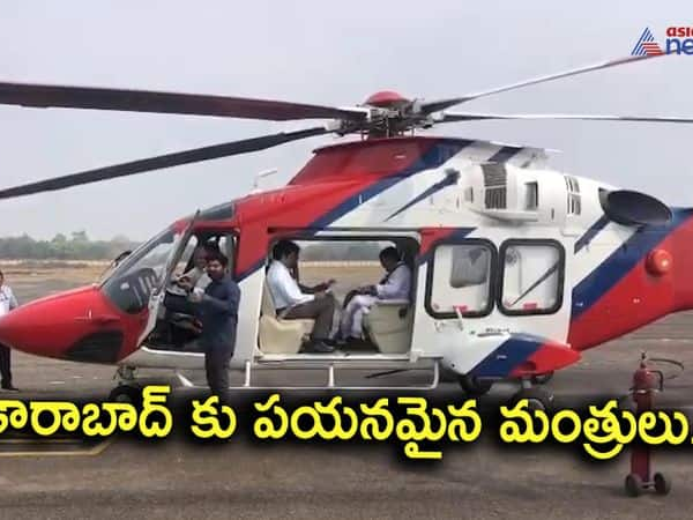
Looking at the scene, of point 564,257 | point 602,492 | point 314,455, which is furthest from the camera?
point 564,257

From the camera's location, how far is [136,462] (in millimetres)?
6228

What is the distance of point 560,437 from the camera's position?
22.4 ft

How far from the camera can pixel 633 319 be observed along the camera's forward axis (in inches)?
313

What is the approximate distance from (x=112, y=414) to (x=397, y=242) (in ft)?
10.5

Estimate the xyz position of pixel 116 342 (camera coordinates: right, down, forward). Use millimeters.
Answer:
(-2229, 799, 7351)

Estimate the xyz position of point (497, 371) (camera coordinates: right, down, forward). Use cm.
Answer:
(145, 107, 738)

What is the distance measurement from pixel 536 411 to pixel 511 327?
849mm

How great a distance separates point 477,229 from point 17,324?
4.53 metres

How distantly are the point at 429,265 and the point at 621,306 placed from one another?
2112 mm

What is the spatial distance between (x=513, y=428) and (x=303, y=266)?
269cm

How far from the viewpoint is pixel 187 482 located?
18.7ft

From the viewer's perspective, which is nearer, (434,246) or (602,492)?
(602,492)

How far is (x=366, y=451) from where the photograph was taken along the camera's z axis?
21.7ft

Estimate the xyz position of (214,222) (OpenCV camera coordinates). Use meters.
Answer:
(-1.29, -0.37, 7.43)

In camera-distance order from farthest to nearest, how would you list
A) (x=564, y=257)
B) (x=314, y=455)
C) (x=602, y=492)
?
(x=564, y=257) > (x=314, y=455) > (x=602, y=492)

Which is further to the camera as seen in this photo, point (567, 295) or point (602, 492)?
point (567, 295)

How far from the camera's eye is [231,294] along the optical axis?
6.85 m

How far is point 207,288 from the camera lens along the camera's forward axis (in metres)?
6.97

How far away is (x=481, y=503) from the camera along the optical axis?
5.26m

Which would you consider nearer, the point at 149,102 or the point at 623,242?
the point at 149,102

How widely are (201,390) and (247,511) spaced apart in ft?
9.53

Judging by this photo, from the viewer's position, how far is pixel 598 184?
7.90 metres
